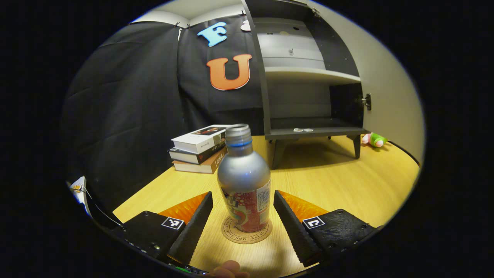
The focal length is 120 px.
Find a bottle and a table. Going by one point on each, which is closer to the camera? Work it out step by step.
Bottle: at (243, 181), depth ≈ 11.2 cm
Table: at (347, 181), depth ≈ 24.0 cm
Depths: 11.2 < 24.0
Closer to the camera: bottle
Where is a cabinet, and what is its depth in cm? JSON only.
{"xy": [309, 96], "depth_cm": 47.2}
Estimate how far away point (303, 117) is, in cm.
49.7
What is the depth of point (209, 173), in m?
0.370
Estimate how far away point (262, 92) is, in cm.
28.2
